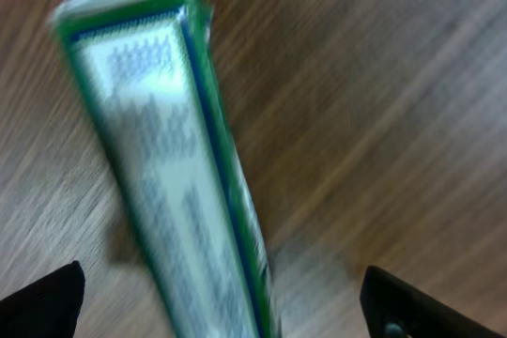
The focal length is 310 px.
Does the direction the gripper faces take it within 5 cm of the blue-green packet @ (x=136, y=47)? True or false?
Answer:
false
